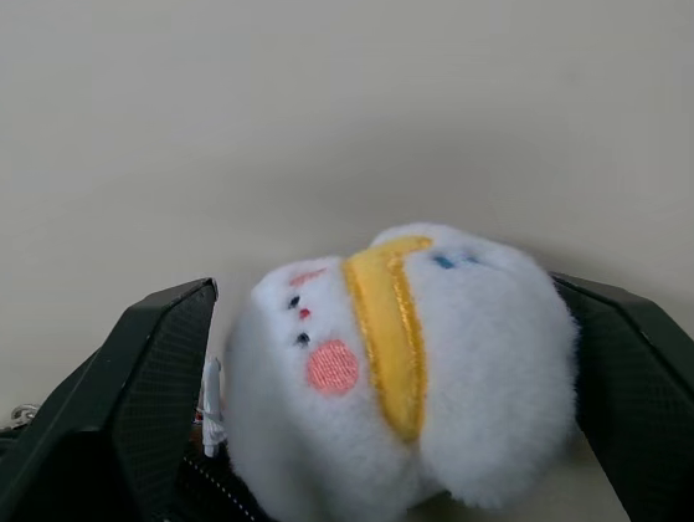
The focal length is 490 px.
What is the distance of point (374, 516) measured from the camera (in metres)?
0.074

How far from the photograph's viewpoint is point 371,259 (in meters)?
0.084

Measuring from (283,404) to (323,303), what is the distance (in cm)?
1.7

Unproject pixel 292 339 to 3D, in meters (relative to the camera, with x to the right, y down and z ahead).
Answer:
(-0.009, 0.013, 0.080)

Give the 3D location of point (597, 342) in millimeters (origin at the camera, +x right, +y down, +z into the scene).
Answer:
(38, 12, 77)

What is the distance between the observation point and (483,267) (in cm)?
8.3

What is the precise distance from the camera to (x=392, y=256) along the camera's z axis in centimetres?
8.3

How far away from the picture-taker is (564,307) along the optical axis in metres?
0.081

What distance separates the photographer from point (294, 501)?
7.9cm

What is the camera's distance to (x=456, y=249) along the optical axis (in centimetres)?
8.4

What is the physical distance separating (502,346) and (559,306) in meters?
0.012

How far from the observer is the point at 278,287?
0.088 meters

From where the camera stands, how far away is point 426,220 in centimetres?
10.9

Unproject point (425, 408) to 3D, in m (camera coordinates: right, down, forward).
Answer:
(0.012, 0.023, 0.078)

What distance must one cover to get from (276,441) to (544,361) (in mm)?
45

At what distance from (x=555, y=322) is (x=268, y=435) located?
50 millimetres

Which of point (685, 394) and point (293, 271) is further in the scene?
point (293, 271)

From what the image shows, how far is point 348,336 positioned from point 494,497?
1.36 inches

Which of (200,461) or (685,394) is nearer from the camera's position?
(685,394)
